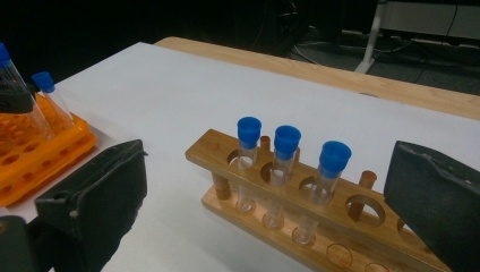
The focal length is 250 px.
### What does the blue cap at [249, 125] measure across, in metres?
0.014 metres

